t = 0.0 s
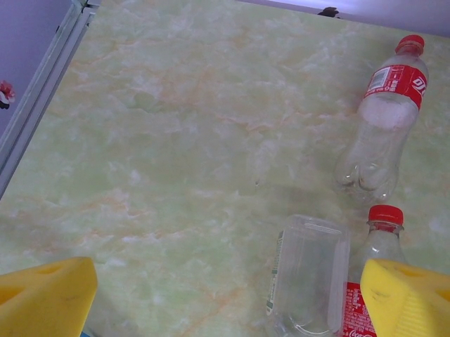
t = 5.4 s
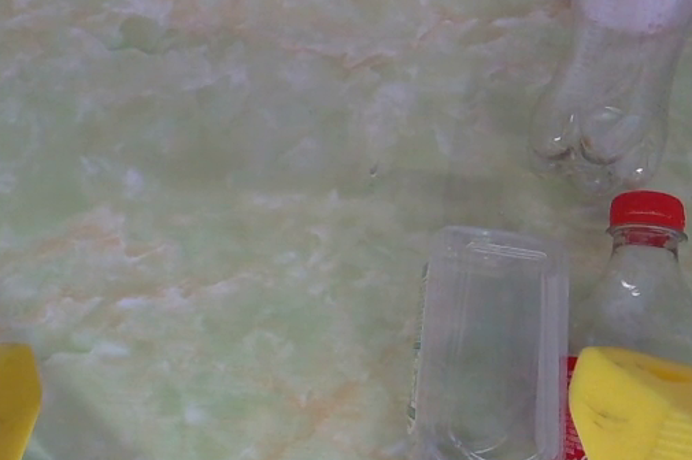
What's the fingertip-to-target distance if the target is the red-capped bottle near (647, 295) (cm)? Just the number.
20.4
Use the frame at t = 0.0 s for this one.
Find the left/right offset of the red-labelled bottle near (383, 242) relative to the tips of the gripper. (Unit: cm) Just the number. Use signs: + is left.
-14.9
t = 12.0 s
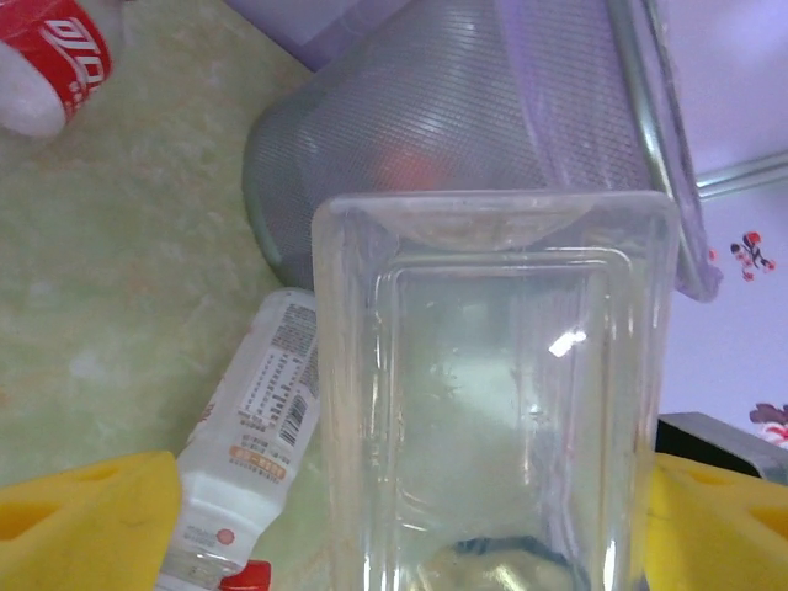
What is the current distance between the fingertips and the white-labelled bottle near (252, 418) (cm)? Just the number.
20.4
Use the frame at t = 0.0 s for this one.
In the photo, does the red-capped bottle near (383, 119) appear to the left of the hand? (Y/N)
N
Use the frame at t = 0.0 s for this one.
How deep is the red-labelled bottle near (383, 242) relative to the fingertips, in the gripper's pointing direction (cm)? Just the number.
12.9
